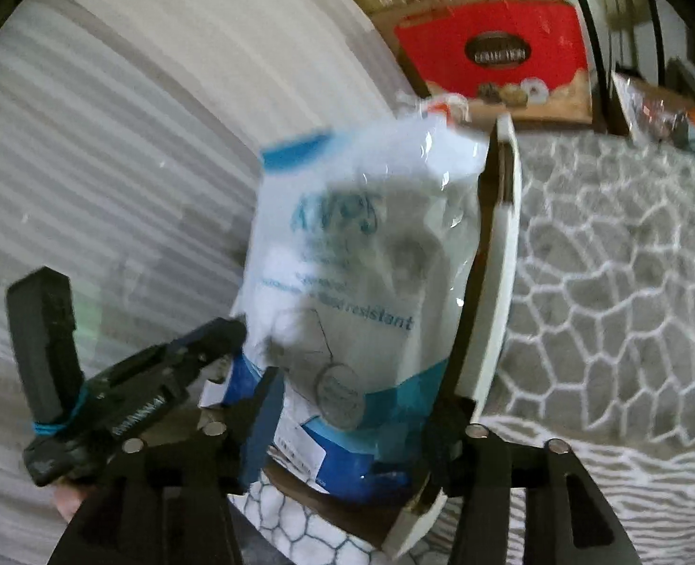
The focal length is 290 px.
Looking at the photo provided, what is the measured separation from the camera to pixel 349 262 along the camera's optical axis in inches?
5.23

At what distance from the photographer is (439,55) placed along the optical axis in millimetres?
379

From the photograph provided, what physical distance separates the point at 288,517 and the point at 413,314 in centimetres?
19.8

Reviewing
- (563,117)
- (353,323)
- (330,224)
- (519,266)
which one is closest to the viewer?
(353,323)

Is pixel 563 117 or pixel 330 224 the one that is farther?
pixel 563 117

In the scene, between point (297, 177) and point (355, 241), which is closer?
point (355, 241)

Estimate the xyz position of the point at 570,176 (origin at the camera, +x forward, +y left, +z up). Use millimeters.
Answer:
(166, -173, 86)

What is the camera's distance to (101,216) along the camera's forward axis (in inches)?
11.54

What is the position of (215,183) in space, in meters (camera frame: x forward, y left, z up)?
(0.393, 0.200, 0.152)

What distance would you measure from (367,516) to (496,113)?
0.633 meters

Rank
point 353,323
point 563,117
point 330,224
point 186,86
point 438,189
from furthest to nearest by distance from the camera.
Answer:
point 563,117
point 186,86
point 330,224
point 353,323
point 438,189

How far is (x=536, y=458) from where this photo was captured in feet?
0.200

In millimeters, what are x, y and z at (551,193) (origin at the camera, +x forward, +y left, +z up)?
(172, -153, 69)

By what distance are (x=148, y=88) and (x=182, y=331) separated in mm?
401

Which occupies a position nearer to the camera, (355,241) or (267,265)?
(355,241)

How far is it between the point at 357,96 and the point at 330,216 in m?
0.375

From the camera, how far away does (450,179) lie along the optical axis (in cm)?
10.3

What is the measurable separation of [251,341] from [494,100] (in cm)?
57.3

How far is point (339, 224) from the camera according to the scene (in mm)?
142

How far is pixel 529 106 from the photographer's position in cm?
39.3

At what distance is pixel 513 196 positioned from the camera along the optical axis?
13.7cm

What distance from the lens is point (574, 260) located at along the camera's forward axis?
0.147 metres

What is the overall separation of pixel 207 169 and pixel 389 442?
41.1 centimetres
